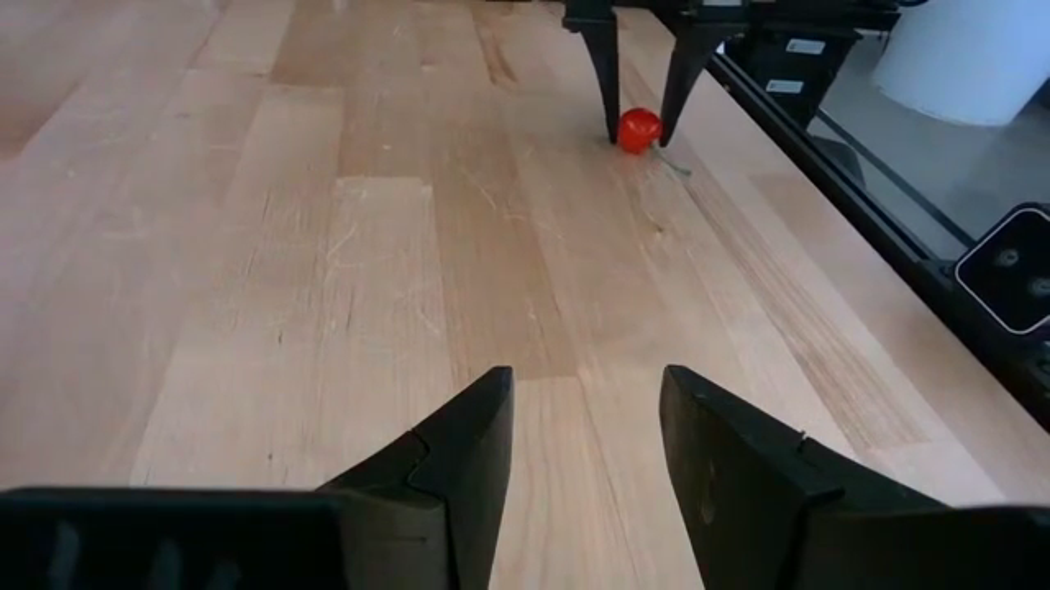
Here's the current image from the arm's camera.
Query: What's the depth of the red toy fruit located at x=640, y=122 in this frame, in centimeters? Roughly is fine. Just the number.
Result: 31
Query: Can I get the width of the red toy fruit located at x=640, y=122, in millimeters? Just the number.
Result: 24
